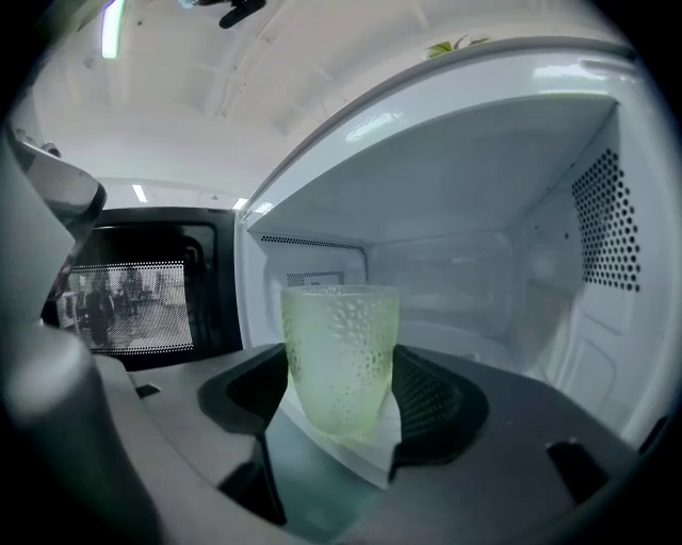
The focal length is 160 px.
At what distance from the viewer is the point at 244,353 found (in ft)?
0.22

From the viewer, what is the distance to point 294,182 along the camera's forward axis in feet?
0.33

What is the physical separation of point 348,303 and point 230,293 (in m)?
0.17

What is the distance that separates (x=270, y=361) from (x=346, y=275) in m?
0.28

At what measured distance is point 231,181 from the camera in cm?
206.8

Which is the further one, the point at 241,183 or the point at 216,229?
the point at 241,183

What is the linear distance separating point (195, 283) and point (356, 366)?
0.20 metres

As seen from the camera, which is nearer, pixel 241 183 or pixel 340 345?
pixel 340 345

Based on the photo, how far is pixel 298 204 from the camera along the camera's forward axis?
0.12 metres

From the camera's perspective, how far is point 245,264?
0.18m

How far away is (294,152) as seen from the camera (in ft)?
0.31

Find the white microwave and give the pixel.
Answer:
(480, 277)

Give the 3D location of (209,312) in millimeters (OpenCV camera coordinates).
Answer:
(-159, 53, 157)

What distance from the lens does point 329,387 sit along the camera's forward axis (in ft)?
0.23

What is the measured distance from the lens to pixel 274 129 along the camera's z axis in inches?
90.21

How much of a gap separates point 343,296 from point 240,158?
3.19 metres

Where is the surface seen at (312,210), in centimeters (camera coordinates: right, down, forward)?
(-2.6, -5.2, 13.7)

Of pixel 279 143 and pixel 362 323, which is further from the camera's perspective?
pixel 279 143
